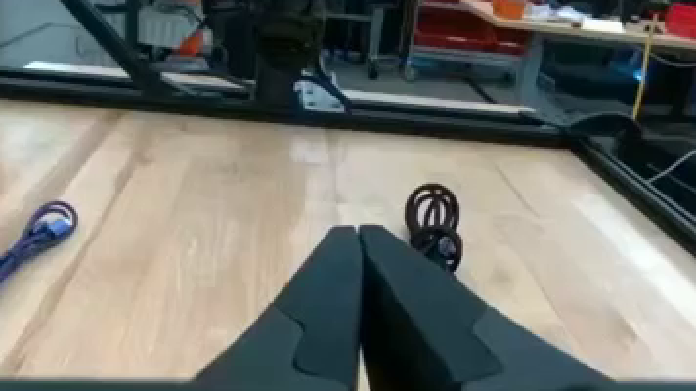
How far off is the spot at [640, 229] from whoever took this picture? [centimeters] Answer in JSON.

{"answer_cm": 59.7}

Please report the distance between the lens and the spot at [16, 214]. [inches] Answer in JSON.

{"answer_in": 18.3}

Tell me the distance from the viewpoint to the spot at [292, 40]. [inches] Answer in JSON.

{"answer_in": 27.8}

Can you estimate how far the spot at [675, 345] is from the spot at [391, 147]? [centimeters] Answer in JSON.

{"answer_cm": 35.8}

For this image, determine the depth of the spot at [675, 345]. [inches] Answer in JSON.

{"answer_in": 17.1}

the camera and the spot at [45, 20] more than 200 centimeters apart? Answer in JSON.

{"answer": true}

